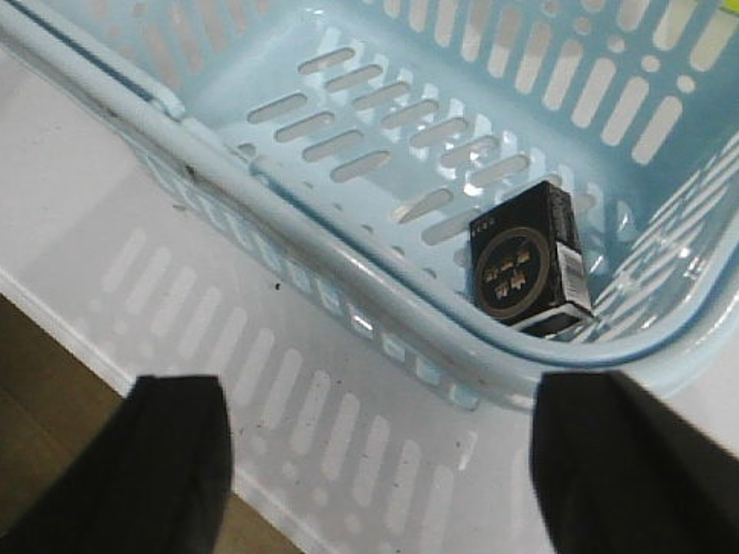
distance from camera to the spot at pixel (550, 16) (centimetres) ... 38
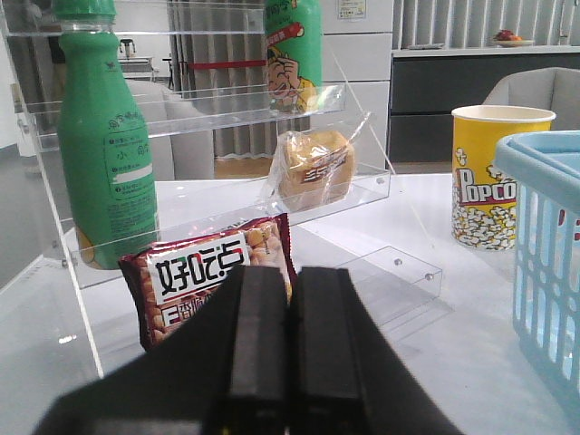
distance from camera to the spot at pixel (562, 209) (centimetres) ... 31
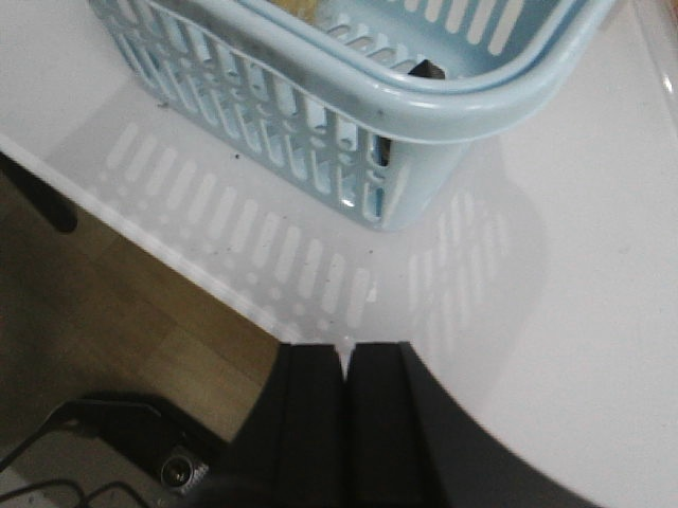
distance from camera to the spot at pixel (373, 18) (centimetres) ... 44
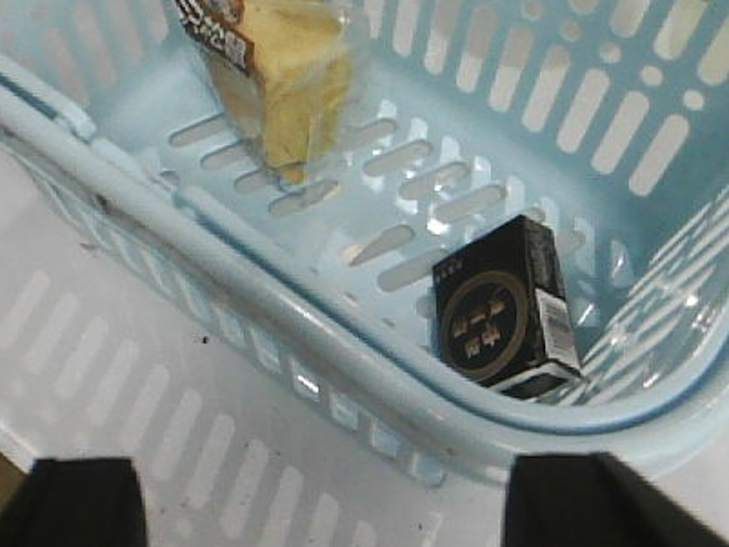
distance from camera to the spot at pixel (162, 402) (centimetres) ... 40
